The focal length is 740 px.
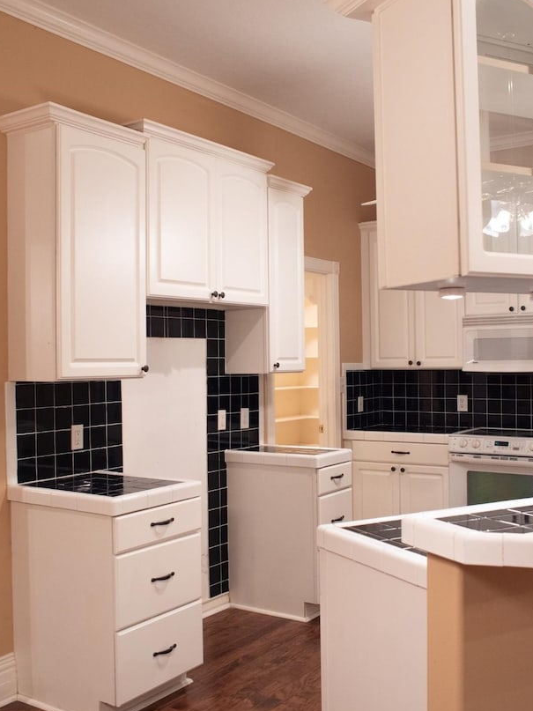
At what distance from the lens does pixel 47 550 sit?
3.09 meters

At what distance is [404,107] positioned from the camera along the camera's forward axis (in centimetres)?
200

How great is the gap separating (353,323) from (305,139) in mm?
1400

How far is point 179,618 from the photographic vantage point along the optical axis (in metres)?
3.17

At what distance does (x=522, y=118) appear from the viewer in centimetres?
196

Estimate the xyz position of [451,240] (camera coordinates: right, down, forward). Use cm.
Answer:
(46, -29, 186)

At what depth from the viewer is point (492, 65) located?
6.25ft

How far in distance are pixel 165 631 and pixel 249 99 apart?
3.05 metres

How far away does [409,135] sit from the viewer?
199cm

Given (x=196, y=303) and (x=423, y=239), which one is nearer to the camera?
(x=423, y=239)

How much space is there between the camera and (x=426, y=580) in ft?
5.93

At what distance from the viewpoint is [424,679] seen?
1856 mm

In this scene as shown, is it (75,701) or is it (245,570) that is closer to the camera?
(75,701)

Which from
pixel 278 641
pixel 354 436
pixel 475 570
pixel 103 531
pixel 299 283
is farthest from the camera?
pixel 354 436

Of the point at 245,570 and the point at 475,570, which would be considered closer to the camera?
the point at 475,570

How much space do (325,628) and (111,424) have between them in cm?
175

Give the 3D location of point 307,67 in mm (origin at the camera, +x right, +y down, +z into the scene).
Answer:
(221, -1573, 4071)

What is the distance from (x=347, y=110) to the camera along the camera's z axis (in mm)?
4772

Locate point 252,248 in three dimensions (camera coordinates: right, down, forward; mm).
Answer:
(-77, -590, 4093)

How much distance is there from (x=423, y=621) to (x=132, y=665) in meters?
1.53

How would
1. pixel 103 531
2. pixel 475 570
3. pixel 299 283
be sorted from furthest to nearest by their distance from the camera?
pixel 299 283 → pixel 103 531 → pixel 475 570

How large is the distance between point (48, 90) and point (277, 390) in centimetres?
323

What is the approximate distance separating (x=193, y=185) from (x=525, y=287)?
206 cm
